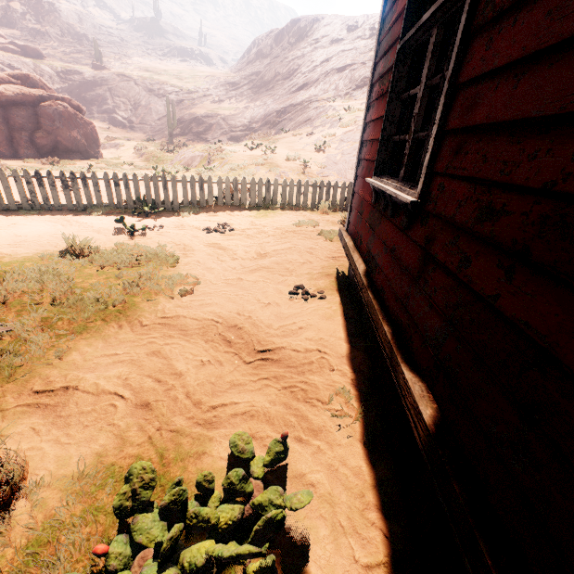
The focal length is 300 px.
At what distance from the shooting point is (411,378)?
162 centimetres

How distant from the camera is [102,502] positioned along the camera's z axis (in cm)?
183

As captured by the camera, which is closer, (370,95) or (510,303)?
(510,303)

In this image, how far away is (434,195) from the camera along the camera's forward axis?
5.65ft

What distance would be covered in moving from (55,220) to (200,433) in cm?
754

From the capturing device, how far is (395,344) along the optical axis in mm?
1905

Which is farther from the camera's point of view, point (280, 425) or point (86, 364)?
point (86, 364)

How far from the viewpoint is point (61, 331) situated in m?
3.23

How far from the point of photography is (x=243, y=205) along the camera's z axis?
927 centimetres

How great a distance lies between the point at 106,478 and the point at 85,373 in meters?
1.20

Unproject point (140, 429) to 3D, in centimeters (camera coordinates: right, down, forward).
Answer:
(-114, 111, 231)

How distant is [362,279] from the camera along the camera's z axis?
2875 mm

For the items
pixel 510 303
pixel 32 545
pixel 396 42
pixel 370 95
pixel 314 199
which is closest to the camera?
pixel 510 303

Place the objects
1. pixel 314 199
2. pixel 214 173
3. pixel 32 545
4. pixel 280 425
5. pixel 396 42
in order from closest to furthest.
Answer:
pixel 32 545 < pixel 280 425 < pixel 396 42 < pixel 314 199 < pixel 214 173

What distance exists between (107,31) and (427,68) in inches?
3699

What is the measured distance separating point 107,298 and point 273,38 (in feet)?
234

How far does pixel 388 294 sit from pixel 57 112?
85.0 feet

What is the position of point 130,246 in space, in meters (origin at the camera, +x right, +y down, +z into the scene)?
(-3.05, -0.79, 5.81)

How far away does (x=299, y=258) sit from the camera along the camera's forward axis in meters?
5.43

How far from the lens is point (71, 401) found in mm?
2477

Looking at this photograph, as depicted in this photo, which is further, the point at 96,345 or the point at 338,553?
the point at 96,345

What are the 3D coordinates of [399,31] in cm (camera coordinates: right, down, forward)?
(104, -237, 276)

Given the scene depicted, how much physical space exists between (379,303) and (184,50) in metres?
88.1
